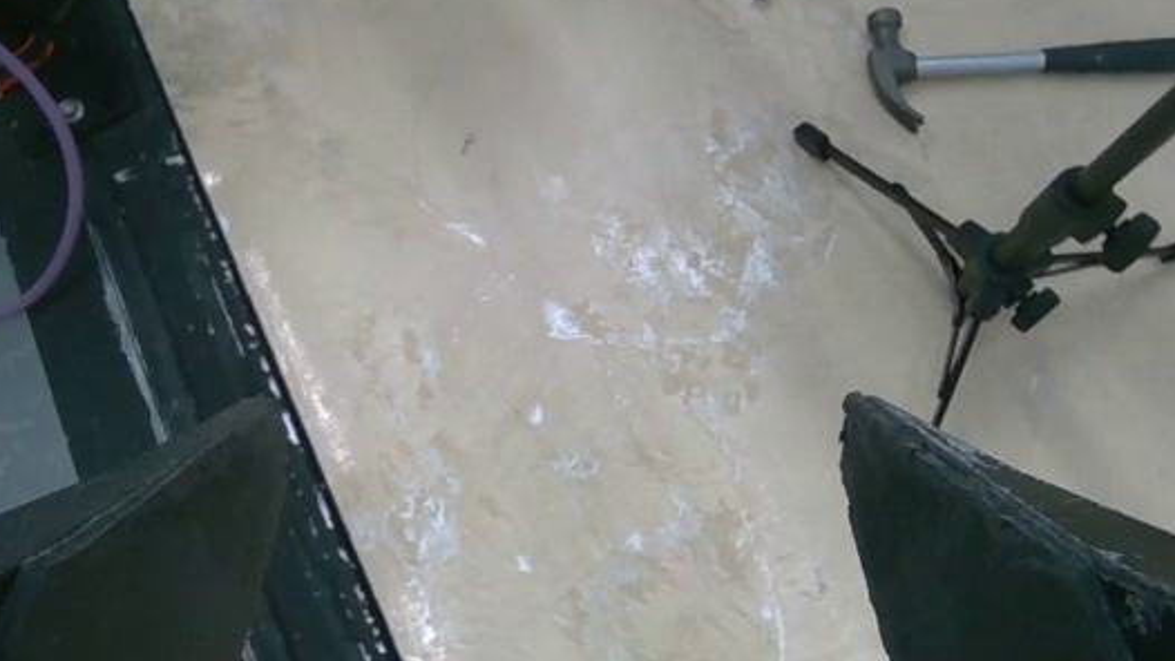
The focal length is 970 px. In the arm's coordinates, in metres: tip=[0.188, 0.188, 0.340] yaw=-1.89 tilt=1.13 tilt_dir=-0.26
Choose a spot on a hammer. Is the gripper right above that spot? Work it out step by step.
Hammer: at (1109, 56)
Going straight down, the gripper lands at: (649, 514)
Error right in the image ≈ 0.236 m
Error up in the image ≈ 0.218 m
Image right, in the arm's axes = (cos(yaw), sin(yaw)) = (cos(-1.89), sin(-1.89)) = (-0.314, -0.949)
Image up, in the arm's axes = (-sin(yaw), cos(yaw)) = (0.949, -0.314)
Move = error right × image right + error up × image up = 0.236 × (-0.314, -0.949) + 0.218 × (0.949, -0.314) = (0.133, -0.292) m
New position = tip + move = (0.188, 0.188) + (0.133, -0.292) = (0.321, -0.104) m
Length of the move = √(0.133² + (-0.292)²) = 0.321 m
Lined up (within 0.02 m)? 0.321 ≥ 0.02, so no
